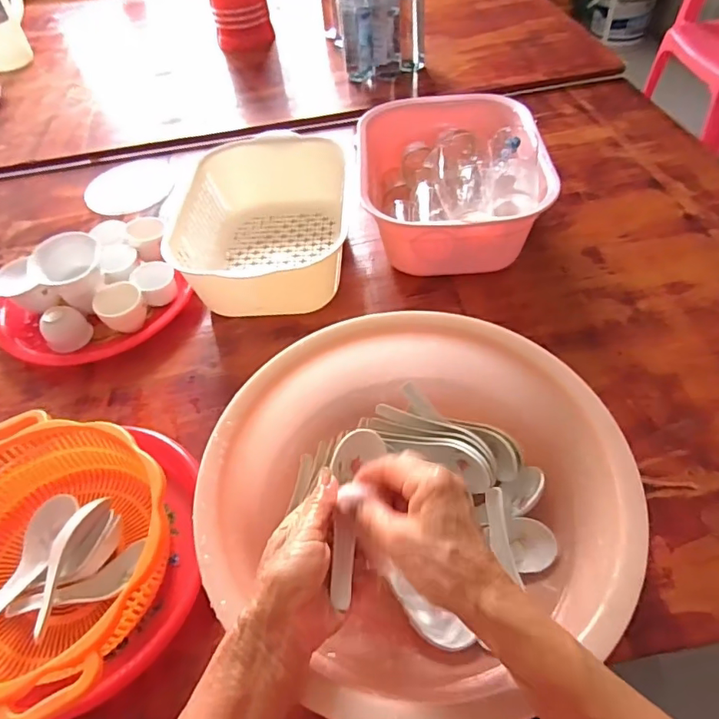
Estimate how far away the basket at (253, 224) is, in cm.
69.8
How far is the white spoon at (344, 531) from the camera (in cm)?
37.7
